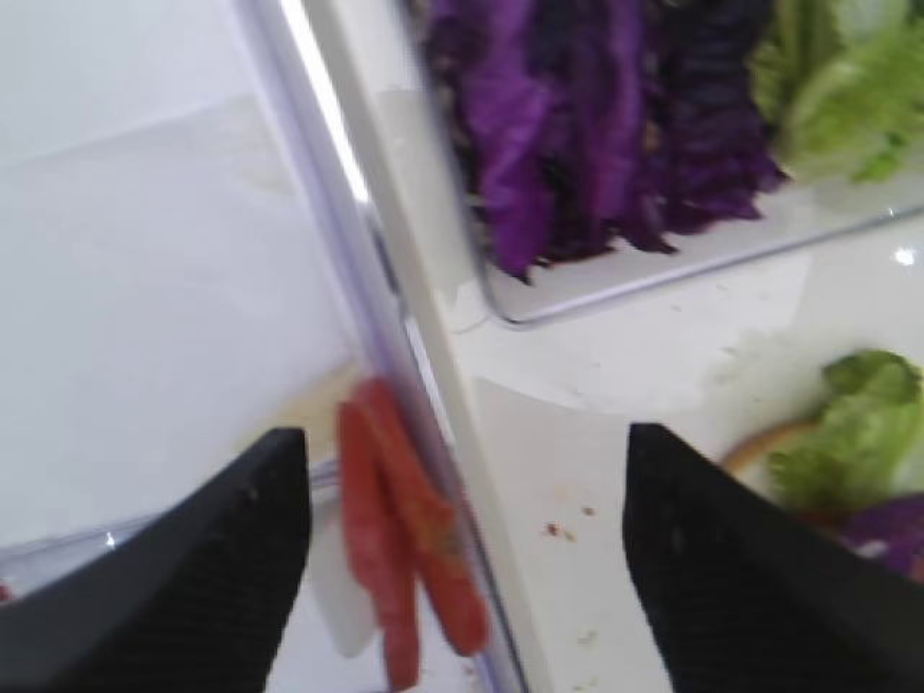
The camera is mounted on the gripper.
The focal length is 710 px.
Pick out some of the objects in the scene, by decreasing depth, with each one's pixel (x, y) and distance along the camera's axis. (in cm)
green lettuce: [865, 448], 24.3 cm
clear plastic container: [796, 217], 24.2 cm
red sausage: [378, 547], 21.8 cm
purple cabbage: [891, 533], 21.6 cm
red sausage: [448, 581], 21.4 cm
purple cabbage: [581, 123], 20.3 cm
green lettuce: [840, 83], 20.0 cm

